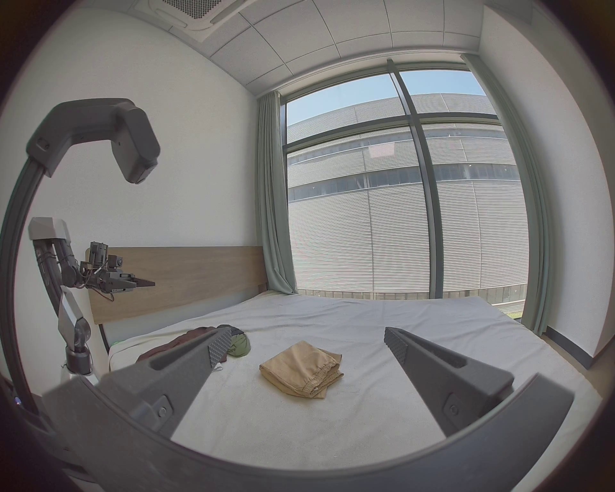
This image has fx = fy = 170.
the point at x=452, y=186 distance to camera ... 42.3 inches
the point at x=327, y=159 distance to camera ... 63.9 inches
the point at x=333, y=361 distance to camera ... 19.8 inches
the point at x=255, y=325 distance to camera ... 34.9 inches
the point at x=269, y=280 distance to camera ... 65.1 inches
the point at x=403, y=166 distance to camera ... 52.3 inches
